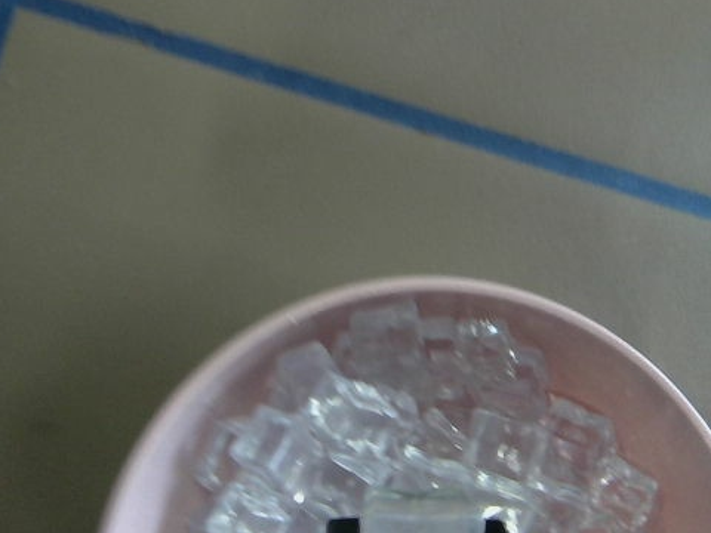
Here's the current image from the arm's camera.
The ice at (x=505, y=444) measures 2.7 centimetres across.
From where the picture was taken, the ice at (x=505, y=444) is about 24.9 centimetres away.
